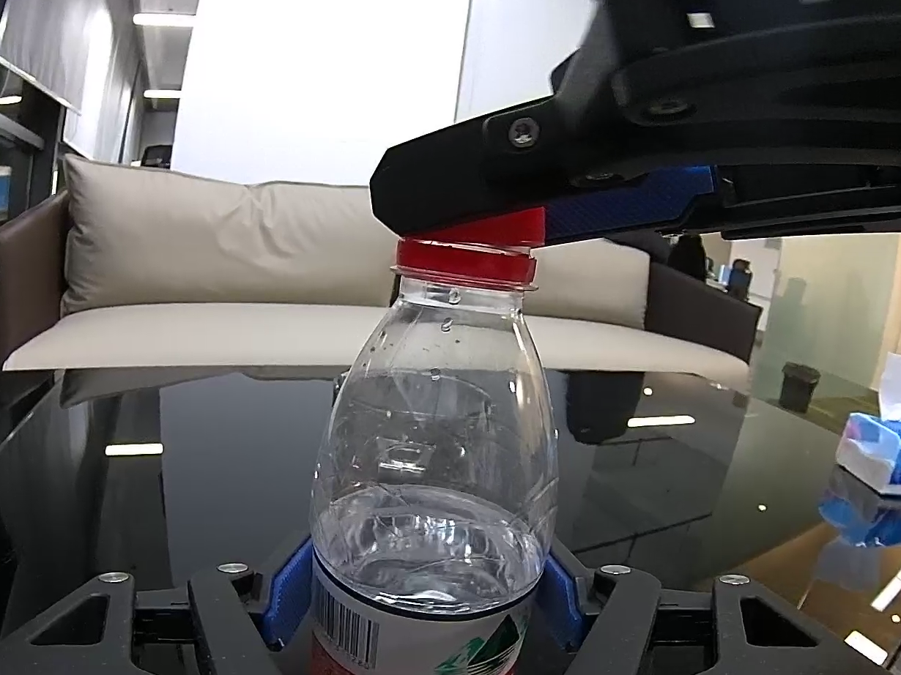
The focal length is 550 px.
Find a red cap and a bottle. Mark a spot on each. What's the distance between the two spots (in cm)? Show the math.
Red cap: at (470, 255), depth ≈ 10.5 cm
Bottle: at (434, 509), depth ≈ 11.0 cm
Offset in the image plane ≈ 5.1 cm
Depth offset = 11.0 − 10.5 = 0.5 cm
Straight-line distance = √(offset in the image plane² + depth offset²) = √(5.1² + 0.5²) = 5.1 cm
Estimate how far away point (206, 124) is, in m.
1.45
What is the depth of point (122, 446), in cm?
33.4
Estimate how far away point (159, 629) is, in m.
0.09
